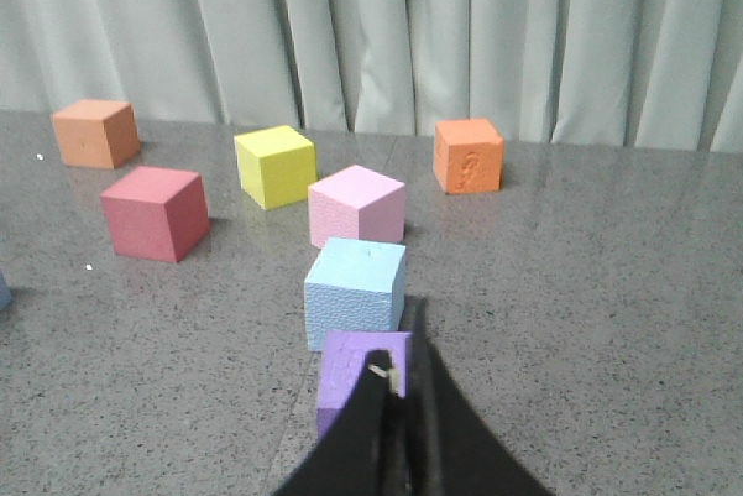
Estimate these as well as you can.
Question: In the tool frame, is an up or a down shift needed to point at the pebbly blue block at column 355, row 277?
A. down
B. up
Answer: A

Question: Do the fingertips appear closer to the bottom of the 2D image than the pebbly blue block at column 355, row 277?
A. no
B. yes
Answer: B

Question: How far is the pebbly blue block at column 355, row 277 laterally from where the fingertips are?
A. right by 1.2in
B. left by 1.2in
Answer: B

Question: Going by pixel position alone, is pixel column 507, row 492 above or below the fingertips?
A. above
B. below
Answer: B

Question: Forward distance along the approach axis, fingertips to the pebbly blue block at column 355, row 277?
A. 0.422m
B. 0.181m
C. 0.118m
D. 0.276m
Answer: D

